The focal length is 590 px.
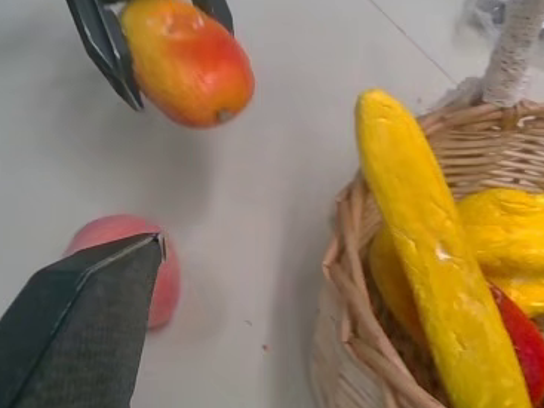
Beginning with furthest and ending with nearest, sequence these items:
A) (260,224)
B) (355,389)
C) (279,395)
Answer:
(260,224)
(279,395)
(355,389)

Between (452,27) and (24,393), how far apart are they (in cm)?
51.9

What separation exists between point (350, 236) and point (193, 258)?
0.129m

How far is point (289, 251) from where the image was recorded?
1.094 feet

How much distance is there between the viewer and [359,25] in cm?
50.2

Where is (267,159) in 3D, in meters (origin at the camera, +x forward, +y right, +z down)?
(0.380, -0.002, -0.029)

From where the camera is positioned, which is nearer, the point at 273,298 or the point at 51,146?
the point at 273,298

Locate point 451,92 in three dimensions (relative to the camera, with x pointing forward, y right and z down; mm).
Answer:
(285, 89, -56)

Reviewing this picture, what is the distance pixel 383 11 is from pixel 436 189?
1.099ft

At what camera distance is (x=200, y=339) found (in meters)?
0.296

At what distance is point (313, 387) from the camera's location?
27.9 centimetres

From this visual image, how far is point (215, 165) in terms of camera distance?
376mm

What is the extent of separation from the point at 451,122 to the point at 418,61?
8.53 inches

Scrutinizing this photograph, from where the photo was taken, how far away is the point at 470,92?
27.9 centimetres

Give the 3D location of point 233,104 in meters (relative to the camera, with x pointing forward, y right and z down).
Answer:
(0.290, -0.018, -0.049)

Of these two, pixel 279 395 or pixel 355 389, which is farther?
pixel 279 395

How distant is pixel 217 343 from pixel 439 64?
0.300 metres

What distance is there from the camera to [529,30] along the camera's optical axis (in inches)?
9.51

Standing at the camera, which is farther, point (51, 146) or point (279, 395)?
point (51, 146)

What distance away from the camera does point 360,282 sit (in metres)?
0.209

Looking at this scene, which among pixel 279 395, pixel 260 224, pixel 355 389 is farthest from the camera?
pixel 260 224

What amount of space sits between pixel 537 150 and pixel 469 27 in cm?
26.4

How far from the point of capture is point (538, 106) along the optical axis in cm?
27.2
